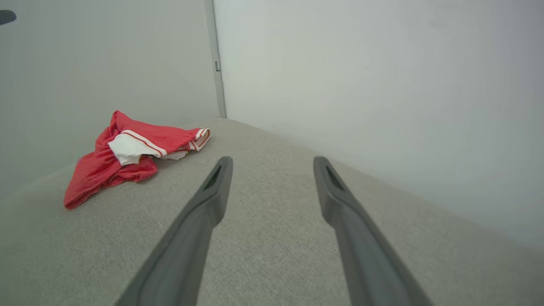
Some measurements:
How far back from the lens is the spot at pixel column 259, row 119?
Around 77.3 cm.
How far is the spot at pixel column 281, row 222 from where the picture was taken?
27.0 cm, roughly.
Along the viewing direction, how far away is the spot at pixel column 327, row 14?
The camera is 48.1 cm from the spot at pixel column 327, row 14.
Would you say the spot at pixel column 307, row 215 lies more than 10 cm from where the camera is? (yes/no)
Yes.
